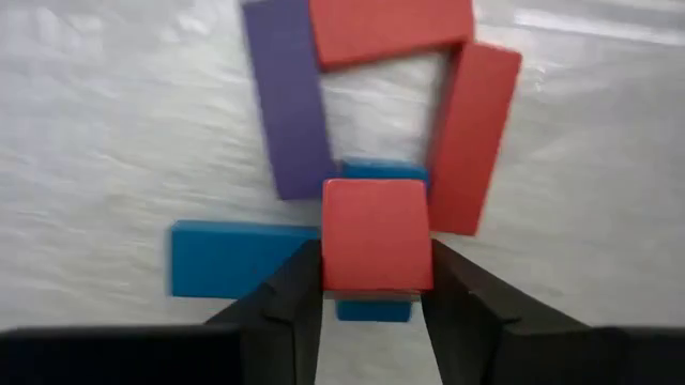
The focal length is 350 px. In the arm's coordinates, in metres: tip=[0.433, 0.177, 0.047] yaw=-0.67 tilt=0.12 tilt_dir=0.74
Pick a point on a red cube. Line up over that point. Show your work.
Red cube: at (377, 245)
Going straight down, the gripper lands at: (377, 252)
Offset right in the image ≈ -0.002 m
Offset up in the image ≈ 0.009 m
Image right, in the arm's axes = (cos(yaw), sin(yaw)) = (cos(-0.67), sin(-0.67)) = (0.784, -0.621)
Image up, in the arm's axes = (-sin(yaw), cos(yaw)) = (0.621, 0.784)
Move = offset right × image right + offset up × image up = -0.002 × (0.784, -0.621) + 0.009 × (0.621, 0.784) = (0.004, 0.008) m
Goal = tip + move = (0.433, 0.177) + (0.004, 0.008) = (0.437, 0.185) m
Length of the move = √(0.004² + 0.008²) = 0.009 m
Lined up to begin with (within 0.02 m)? 0.009 < 0.02, so yes
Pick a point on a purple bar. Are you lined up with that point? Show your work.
Purple bar: at (285, 102)
Going straight down, the gripper lands at: (377, 252)
Offset right in the image ≈ -0.031 m
Offset up in the image ≈ 0.046 m
Image right, in the arm's axes = (cos(yaw), sin(yaw)) = (cos(-0.67), sin(-0.67)) = (0.784, -0.621)
Image up, in the arm's axes = (-sin(yaw), cos(yaw)) = (0.621, 0.784)
Move = offset right × image right + offset up × image up = -0.031 × (0.784, -0.621) + 0.046 × (0.621, 0.784) = (0.004, 0.055) m
Goal = tip + move = (0.433, 0.177) + (0.004, 0.055) = (0.437, 0.232) m
Length of the move = √(0.004² + 0.055²) = 0.055 m
Lined up (within 0.02 m)? 0.055 ≥ 0.02, so no
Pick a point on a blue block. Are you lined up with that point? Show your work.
Blue block: at (241, 257)
Going straight down, the gripper lands at: (377, 252)
Offset right in the image ≈ -0.051 m
Offset up in the image ≈ -0.015 m
Image right, in the arm's axes = (cos(yaw), sin(yaw)) = (cos(-0.67), sin(-0.67)) = (0.784, -0.621)
Image up, in the arm's axes = (-sin(yaw), cos(yaw)) = (0.621, 0.784)
Move = offset right × image right + offset up × image up = -0.051 × (0.784, -0.621) + (-0.015) × (0.621, 0.784) = (-0.049, 0.020) m
Goal = tip + move = (0.433, 0.177) + (-0.049, 0.020) = (0.384, 0.197) m
Length of the move = √((-0.049)² + 0.020²) = 0.053 m
Lined up (within 0.02 m)? 0.053 ≥ 0.02, so no
